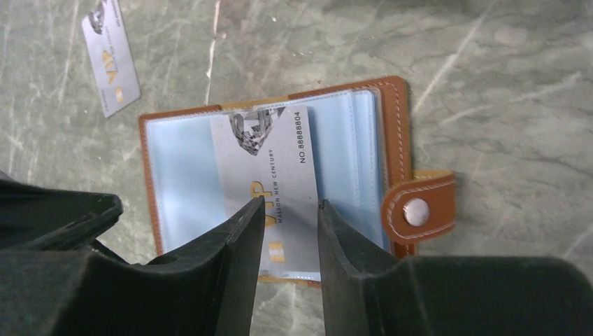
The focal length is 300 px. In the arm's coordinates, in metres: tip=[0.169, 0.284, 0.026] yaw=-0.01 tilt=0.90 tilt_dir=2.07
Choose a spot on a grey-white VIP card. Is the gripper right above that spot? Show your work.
Grey-white VIP card: at (103, 29)
Spot straight below the gripper: (296, 202)
Offset right in the picture: about -0.186 m
Offset up in the picture: about 0.117 m
Picture right, in the arm's axes = (cos(yaw), sin(yaw)) = (cos(-0.01), sin(-0.01)) = (1.000, -0.010)
Picture up, in the arm's axes = (-sin(yaw), cos(yaw)) = (0.010, 1.000)
Move = offset right * picture right + offset up * picture up = -0.186 * (1.000, -0.010) + 0.117 * (0.010, 1.000) = (-0.185, 0.119) m
New position = tip + move = (0.169, 0.284) + (-0.185, 0.119) = (-0.016, 0.403) m
Length of the move = sqrt((-0.185)^2 + 0.119^2) = 0.220 m
Lined up (within 0.02 m)? 0.220 >= 0.02, so no
